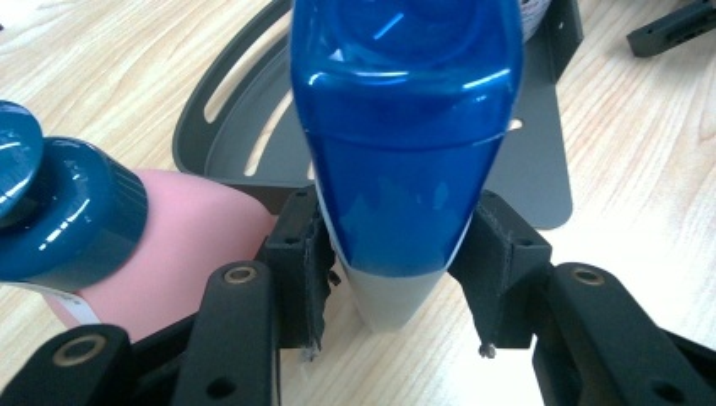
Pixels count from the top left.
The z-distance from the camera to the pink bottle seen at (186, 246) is 109 mm.
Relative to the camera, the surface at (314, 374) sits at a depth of 183 mm.
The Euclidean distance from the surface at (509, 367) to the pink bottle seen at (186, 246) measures 157 mm.
